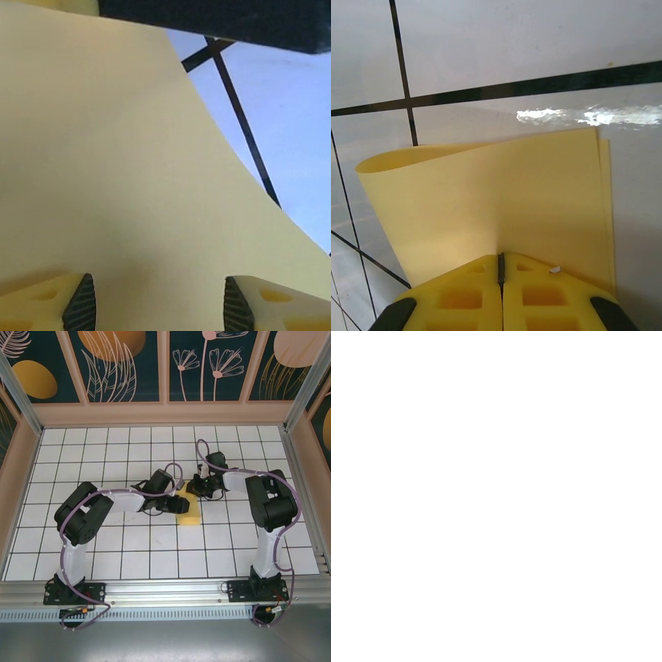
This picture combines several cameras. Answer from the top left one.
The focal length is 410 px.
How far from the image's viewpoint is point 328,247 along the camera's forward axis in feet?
0.555

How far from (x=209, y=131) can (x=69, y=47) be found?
0.050 m

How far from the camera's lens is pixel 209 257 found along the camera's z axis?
12.5cm

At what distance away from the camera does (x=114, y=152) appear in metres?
0.104

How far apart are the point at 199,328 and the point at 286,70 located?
0.095m

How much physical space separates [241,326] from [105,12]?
6.3 cm

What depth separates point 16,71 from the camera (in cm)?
8.7

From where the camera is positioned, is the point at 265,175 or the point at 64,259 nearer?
the point at 64,259

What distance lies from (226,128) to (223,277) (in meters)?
0.047

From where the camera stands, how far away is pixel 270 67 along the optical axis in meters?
0.144

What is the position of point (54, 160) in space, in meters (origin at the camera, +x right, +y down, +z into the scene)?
(-0.026, -0.001, 0.093)

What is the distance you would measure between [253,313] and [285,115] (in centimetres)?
9.3

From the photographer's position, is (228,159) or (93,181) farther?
(228,159)

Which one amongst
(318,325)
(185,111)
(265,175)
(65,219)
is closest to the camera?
(318,325)

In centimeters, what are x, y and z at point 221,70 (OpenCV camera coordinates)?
(1.8, -3.1, 12.8)

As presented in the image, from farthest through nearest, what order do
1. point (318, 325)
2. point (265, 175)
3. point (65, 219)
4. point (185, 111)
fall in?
1. point (265, 175)
2. point (185, 111)
3. point (65, 219)
4. point (318, 325)

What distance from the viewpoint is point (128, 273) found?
107mm

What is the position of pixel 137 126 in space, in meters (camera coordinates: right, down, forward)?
(-0.008, -0.011, 0.108)

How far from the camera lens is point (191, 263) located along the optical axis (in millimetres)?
121

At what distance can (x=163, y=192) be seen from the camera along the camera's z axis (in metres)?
0.114

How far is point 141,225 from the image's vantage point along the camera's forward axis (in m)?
0.109

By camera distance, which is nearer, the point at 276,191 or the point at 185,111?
the point at 185,111
